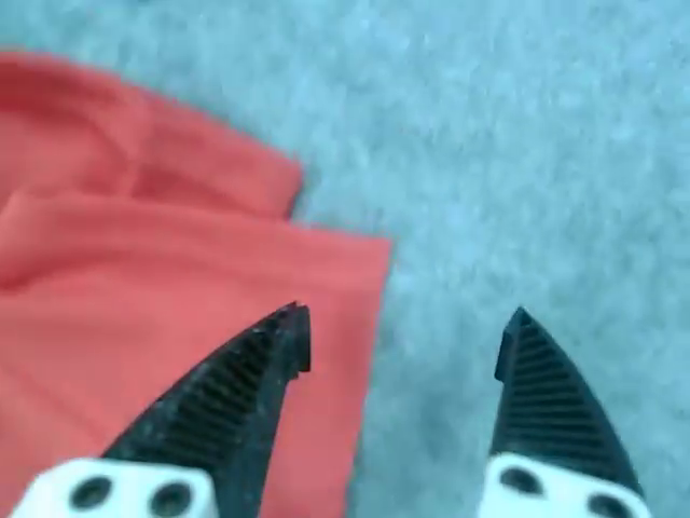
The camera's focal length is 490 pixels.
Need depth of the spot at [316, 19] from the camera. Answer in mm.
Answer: The depth is 141 millimetres.
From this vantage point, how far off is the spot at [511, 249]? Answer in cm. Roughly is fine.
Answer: 16 centimetres or so.
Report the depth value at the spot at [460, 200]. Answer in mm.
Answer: Its depth is about 153 millimetres.
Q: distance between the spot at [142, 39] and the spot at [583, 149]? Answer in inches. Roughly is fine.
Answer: Around 5 inches, point to point.
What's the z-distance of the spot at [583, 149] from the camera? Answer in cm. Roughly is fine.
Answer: Roughly 15 centimetres from the viewpoint.
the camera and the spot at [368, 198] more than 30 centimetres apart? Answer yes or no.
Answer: no
